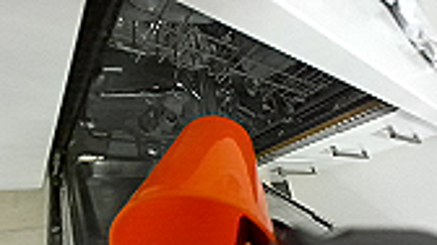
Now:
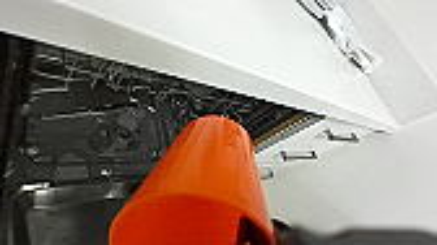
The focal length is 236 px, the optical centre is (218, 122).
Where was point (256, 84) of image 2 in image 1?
[341, 61]
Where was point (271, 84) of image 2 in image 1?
[358, 62]
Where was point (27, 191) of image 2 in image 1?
[84, 162]
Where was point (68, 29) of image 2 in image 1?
out of view
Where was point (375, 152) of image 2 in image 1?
out of view
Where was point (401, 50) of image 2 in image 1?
out of view
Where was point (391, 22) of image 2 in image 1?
out of view
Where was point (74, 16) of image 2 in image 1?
out of view
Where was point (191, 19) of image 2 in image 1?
out of view
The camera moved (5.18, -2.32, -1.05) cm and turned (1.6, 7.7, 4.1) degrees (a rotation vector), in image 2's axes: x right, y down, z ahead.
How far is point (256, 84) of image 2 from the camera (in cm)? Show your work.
Same point in image 1: (341, 61)
Lens distortion: small
Without the rotation = (341, 61) rotated by (-1.6, -7.7, -4.1) degrees = (298, 64)
Disparity in x = 298 − 256 = 42 px
Pixels from centre = 298 − 218 = 80 px
Depth = (focal length × move right − pixels from centre × move ahead) ÷ disparity = (236 × 5.18 − 80 × (-1.05)) ÷ 42 = (1222.48 − (-84)) ÷ 42 = 1306.48 ÷ 42 = 31.1 cm
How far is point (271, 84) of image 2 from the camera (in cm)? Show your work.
Same point in image 1: (358, 62)
Lens distortion: small
Without the rotation = (358, 62) rotated by (-1.6, -7.7, -4.1) degrees = (313, 65)
Disparity in x = 313 − 271 = 42 px
Pixels from centre = 313 − 218 = 95 px
Depth = (focal length × move right − pixels from centre × move ahead) ÷ disparity = (236 × 5.18 − 95 × (-1.05)) ÷ 42 = (1222.48 − (-99.75)) ÷ 42 = 1322.23 ÷ 42 = 31.5 cm
